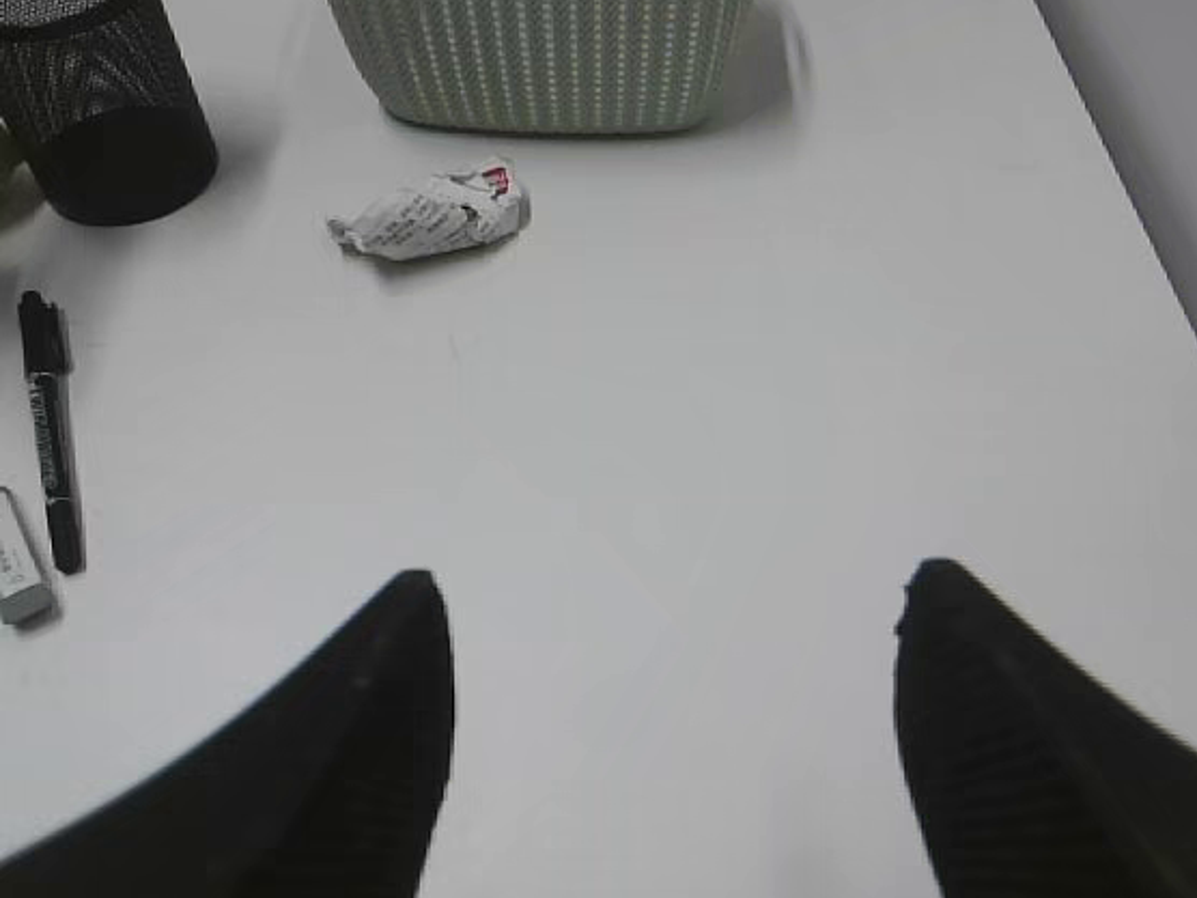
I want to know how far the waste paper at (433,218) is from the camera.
About 17.5 inches.
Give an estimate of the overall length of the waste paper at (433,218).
About 3.3 inches.
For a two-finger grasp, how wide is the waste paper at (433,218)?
About 1.3 inches.
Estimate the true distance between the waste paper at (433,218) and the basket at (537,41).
About 3.6 inches.
